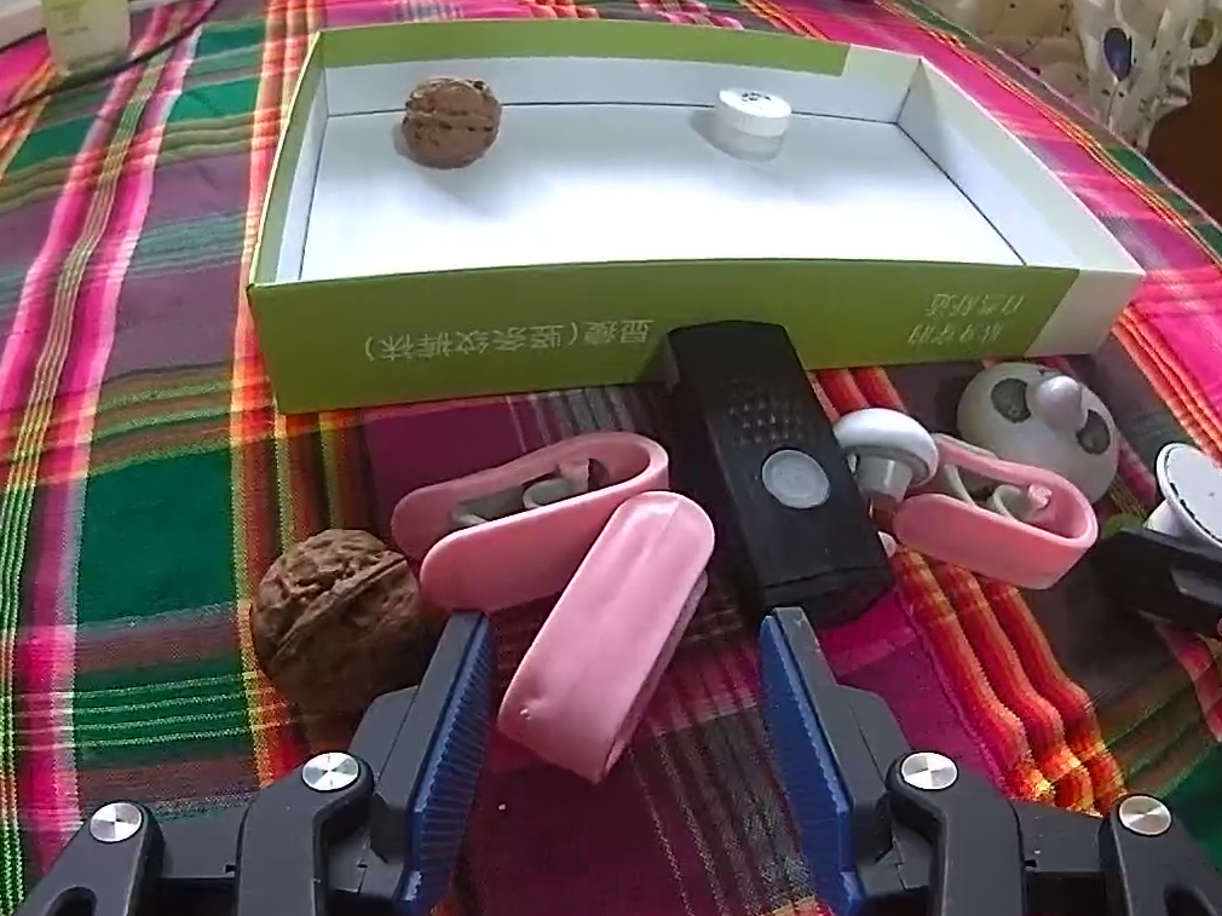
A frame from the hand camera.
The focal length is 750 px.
Q: Which horizontal direction in the frame leads the shallow green-edged box at (x=905, y=230) to the pink clip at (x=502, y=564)?
A. left
B. right
A: A
Q: The shallow green-edged box at (x=905, y=230) remains still. In the picture, must the pink case at (x=589, y=673) travel down or up to get to it?
A. up
B. down
A: A
Q: Is the 0.008 m finger gap too small to fit the pink case at (x=589, y=673)?
A. Yes
B. No
A: A
Q: In the wrist camera image, does the pink case at (x=589, y=673) need to be moved right or left to be at the shallow green-edged box at (x=905, y=230)?
A. left
B. right
A: B
Q: Toward the shallow green-edged box at (x=905, y=230): does the pink clip go closer to the camera or farther from the camera?
A. farther
B. closer
A: A
Q: Which way, closer to the camera or farther from it, must the pink case at (x=589, y=673) be carried to arrive at the shallow green-edged box at (x=905, y=230)?
A. closer
B. farther
A: B
Q: The pink clip doesn't move. Which direction in the frame, up or down, does the shallow green-edged box at (x=905, y=230) have to travel to reach it?
A. up
B. down
A: B
